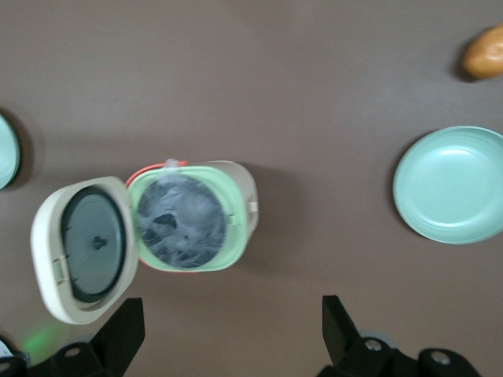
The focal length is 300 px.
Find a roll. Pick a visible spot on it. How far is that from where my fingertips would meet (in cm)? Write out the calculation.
Where the fingertips would meet: at (236, 293), depth ~ 15.5 cm
Roll: at (486, 51), depth ~ 43.7 cm
Ahead = object depth - fingertip depth = 43.7 - 15.5 = 28.2 cm
Right of the fingertips ~ 34.6 cm
Down from the fingertips ~ -25.4 cm
Distance = sqrt(ahead**2 + right**2 + down**2) = sqrt(28.2**2 + 34.6**2 + (-25.4)**2) = 51.4 cm
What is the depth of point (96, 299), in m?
0.375
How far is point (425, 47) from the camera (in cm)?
49.4
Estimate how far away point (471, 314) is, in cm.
55.4
